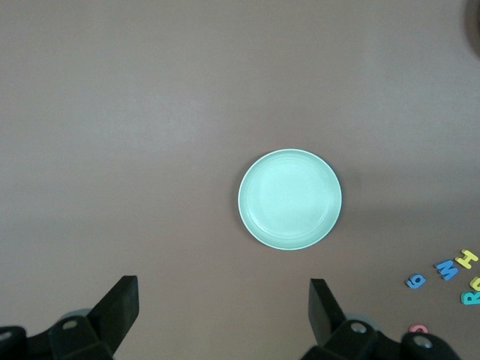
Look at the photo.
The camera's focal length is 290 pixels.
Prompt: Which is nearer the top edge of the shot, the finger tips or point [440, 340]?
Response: the finger tips

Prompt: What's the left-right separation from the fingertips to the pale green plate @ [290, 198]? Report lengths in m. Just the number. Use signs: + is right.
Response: 0.106

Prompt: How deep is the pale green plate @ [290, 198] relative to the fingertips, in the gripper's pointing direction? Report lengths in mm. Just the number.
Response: 420

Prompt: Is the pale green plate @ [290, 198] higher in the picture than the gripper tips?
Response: yes

